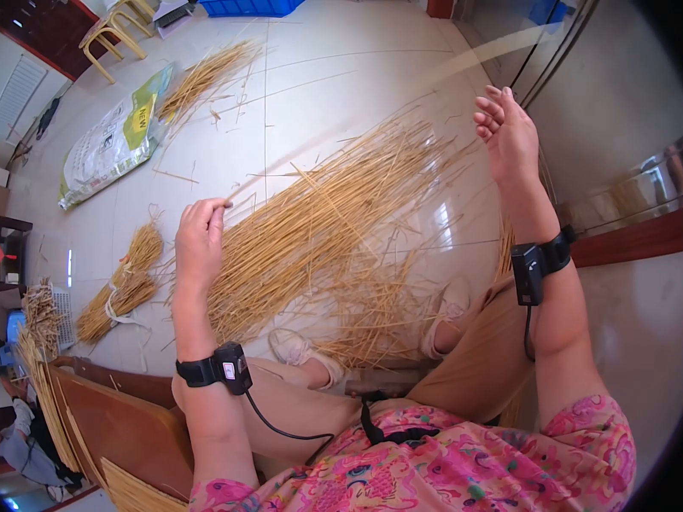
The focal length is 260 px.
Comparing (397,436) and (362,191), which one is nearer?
(397,436)

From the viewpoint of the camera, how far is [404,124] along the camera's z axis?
0.762m

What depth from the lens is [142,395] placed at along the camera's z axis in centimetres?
67.7

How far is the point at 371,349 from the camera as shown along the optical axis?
27.50 inches

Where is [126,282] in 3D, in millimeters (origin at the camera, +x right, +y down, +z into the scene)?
(-737, 100, 681)

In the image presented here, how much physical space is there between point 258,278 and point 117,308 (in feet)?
2.034

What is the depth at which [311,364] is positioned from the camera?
0.626 metres

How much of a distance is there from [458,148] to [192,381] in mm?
910

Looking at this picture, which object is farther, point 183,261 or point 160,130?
point 160,130

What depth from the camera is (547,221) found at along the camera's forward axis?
8.70 inches

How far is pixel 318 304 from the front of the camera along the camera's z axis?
726 millimetres

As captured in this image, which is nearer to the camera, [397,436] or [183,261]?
[183,261]

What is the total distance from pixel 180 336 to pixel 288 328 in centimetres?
48.2

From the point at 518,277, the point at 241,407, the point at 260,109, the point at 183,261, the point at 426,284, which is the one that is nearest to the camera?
the point at 518,277

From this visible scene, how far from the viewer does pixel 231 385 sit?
11.27 inches

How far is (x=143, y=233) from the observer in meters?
0.736

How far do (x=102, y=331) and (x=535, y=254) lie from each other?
1330 millimetres

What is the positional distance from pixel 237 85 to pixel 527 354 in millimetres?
1199

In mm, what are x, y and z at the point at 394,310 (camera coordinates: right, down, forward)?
(149, 151, 710)

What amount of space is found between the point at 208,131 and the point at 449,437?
3.621ft

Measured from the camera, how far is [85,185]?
77.4 cm

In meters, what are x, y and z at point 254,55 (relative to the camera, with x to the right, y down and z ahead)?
(-0.346, -0.850, 0.824)

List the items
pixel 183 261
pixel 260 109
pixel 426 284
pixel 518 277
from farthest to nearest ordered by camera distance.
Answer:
pixel 260 109, pixel 426 284, pixel 183 261, pixel 518 277
